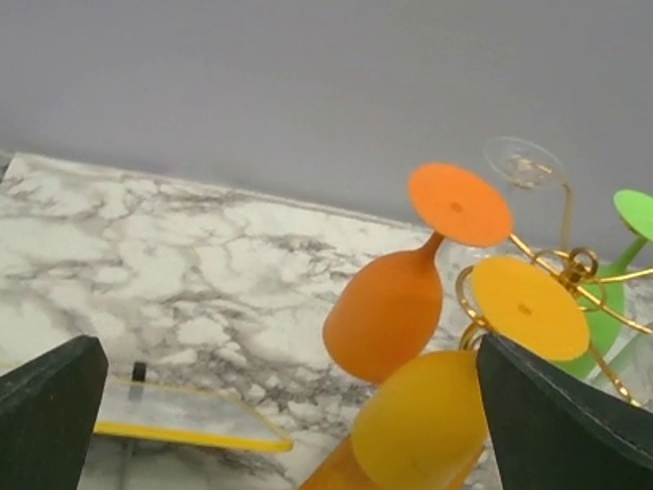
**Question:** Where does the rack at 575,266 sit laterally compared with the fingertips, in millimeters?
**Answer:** right by 180 millimeters

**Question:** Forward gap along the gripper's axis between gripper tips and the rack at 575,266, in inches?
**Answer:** about 7.6 inches

